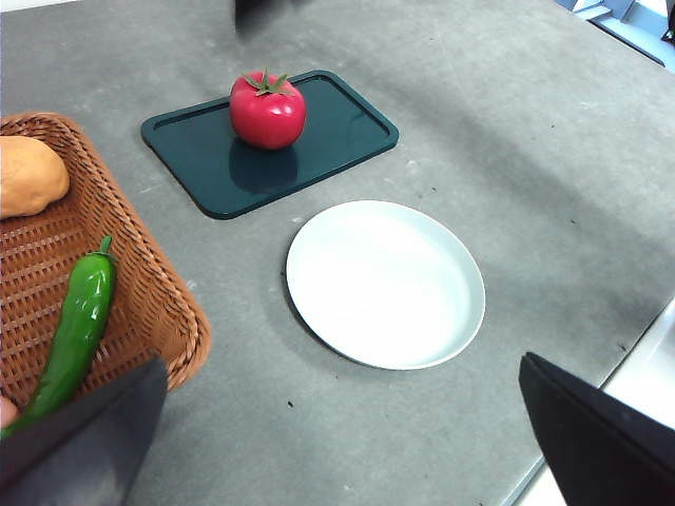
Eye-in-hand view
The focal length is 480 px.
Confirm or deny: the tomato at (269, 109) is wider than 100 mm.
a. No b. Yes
a.

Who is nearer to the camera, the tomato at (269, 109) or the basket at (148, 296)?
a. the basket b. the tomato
a.

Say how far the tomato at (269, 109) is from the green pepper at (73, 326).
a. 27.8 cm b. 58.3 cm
a.

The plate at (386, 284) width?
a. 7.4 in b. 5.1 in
a.

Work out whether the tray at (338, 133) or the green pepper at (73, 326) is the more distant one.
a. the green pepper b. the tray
b.

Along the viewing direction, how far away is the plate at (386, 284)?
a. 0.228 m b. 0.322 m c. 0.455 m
c.

